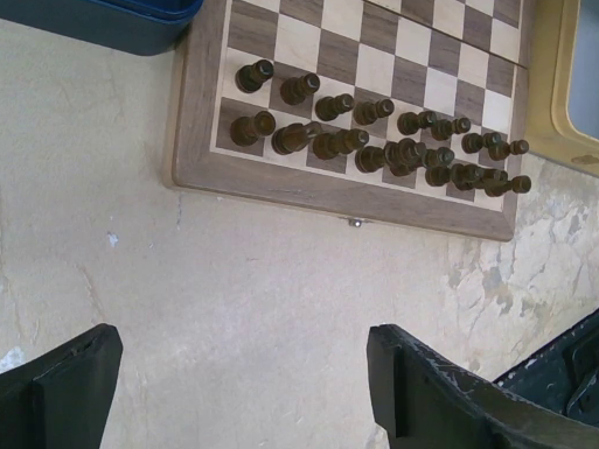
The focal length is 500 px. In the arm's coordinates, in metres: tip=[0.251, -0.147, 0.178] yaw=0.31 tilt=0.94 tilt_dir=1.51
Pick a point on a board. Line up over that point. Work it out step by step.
Board: at (408, 35)
Where the gripper would land: (133, 297)
Gap right in the picture ≈ 0.181 m
Gap up in the picture ≈ 0.182 m
Picture right, in the arm's axes = (cos(yaw), sin(yaw)) = (cos(0.31), sin(0.31)) = (0.952, 0.305)
Picture up, in the arm's axes = (-sin(yaw), cos(yaw)) = (-0.305, 0.952)
Move = gap right * picture right + gap up * picture up = 0.181 * (0.952, 0.305) + 0.182 * (-0.305, 0.952) = (0.117, 0.228) m
New position = tip + move = (0.251, -0.147) + (0.117, 0.228) = (0.368, 0.081) m
Distance to move = sqrt(0.117^2 + 0.228^2) = 0.256 m
Lined up before the move (within 0.02 m)? 0.256 >= 0.02, so no
